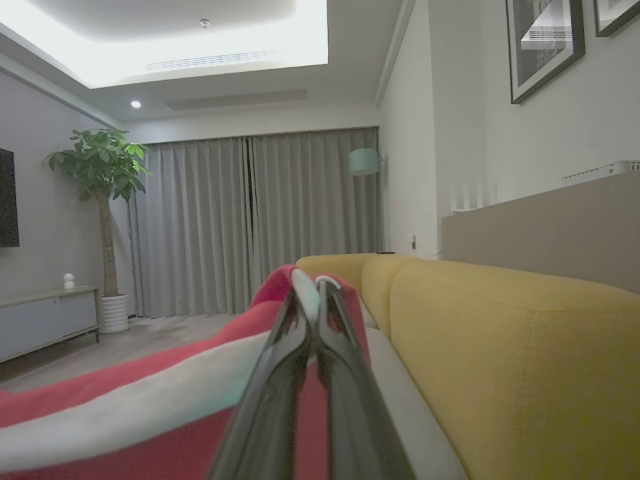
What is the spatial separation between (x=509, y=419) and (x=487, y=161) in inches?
62.54

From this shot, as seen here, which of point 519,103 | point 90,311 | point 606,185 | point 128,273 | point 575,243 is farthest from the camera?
point 128,273

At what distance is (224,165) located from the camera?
3.799 m

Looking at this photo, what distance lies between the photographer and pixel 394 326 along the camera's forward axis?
4.829ft

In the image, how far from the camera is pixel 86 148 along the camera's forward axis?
2.924 meters

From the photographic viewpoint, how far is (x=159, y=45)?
2845mm

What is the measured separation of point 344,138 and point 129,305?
3.074 meters

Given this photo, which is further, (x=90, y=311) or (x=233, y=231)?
(x=233, y=231)

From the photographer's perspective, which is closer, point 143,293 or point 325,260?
point 325,260

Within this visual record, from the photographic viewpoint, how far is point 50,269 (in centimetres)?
263.3

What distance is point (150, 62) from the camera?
2977 mm

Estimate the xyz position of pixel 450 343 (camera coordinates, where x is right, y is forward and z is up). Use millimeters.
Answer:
(307, 766, -244)

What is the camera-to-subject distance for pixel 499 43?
5.477ft

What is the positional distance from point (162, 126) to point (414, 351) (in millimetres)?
3769

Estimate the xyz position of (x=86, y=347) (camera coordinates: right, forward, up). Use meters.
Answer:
(-1.950, 2.588, -0.890)

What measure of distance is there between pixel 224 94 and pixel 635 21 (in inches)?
126.19

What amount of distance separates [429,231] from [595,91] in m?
1.004

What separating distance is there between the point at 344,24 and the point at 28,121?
2.628m

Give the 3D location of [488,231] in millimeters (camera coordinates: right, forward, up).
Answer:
(634, 1262, 30)

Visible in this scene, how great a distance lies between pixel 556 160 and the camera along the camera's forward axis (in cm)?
127.0

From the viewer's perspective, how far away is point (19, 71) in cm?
252.3

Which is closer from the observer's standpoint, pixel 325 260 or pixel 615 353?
pixel 615 353

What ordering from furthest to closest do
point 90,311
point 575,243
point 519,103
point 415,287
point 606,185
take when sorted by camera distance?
1. point 90,311
2. point 519,103
3. point 415,287
4. point 575,243
5. point 606,185
